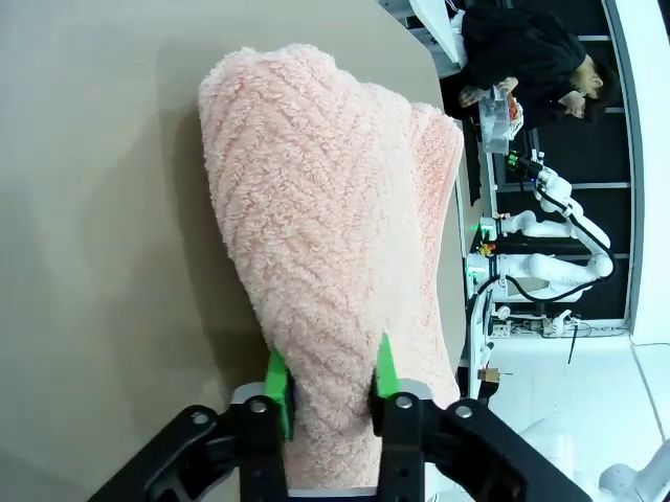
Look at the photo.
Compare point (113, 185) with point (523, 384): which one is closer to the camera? Point (113, 185)
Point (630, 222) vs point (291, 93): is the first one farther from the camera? Yes
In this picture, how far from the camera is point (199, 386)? 13.7 centimetres
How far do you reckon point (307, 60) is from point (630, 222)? 484.1 centimetres
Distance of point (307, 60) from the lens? 12.3 centimetres
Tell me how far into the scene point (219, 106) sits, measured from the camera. 11.9 centimetres
